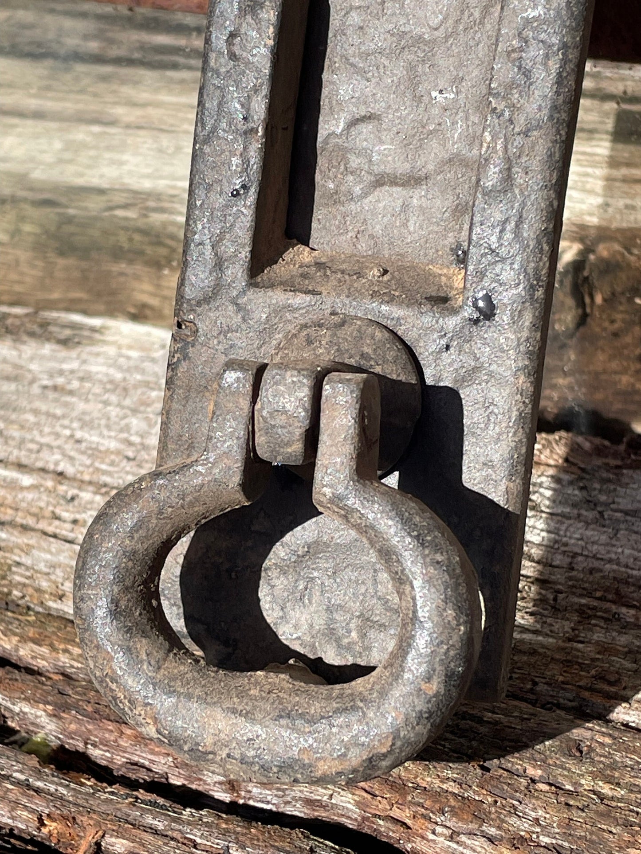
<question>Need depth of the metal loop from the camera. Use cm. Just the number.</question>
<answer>24.5</answer>
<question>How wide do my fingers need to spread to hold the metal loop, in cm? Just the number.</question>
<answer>6.8</answer>
